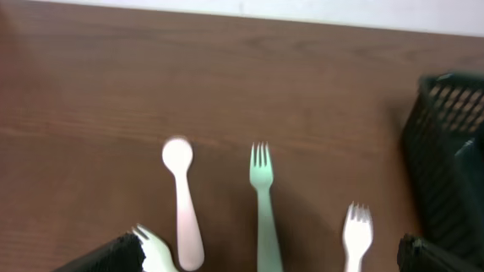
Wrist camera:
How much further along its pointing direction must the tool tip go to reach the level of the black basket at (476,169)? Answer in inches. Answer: About 8.7 inches
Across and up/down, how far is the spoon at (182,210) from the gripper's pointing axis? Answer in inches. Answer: 3.3 inches left, 3.9 inches down
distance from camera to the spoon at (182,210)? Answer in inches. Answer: About 10.8 inches
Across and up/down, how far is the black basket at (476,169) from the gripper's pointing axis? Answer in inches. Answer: 10.1 inches right, 3.7 inches down
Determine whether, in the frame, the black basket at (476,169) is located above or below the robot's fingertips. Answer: Above
